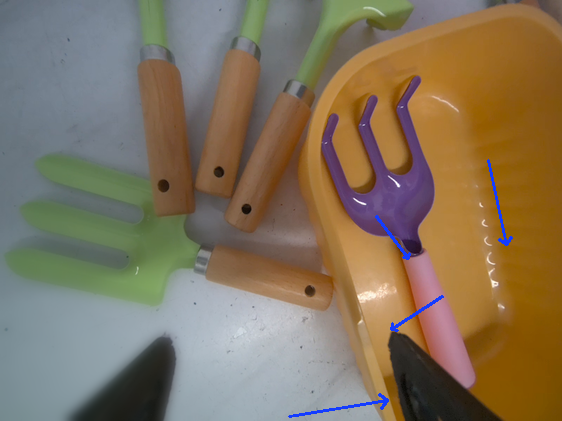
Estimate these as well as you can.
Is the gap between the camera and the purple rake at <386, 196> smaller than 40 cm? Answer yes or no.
Yes
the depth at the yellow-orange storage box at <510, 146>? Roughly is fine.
Roughly 17 cm from the viewpoint.
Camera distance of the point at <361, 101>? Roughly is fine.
About 16 cm.
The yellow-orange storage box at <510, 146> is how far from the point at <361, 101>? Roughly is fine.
I get 11 cm.
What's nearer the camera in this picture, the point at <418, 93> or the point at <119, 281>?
The point at <119, 281> is the nearer one.
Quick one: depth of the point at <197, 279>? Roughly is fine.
I'd estimate 16 cm.
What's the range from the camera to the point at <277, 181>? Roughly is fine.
Its depth is about 14 cm.
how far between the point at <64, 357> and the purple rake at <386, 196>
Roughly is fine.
It comes to 23 cm.
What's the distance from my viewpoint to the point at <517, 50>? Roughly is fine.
It's 13 cm away.
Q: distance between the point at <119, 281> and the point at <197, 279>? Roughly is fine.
Around 5 cm, point to point.
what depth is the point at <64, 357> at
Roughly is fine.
Depth: 14 cm.
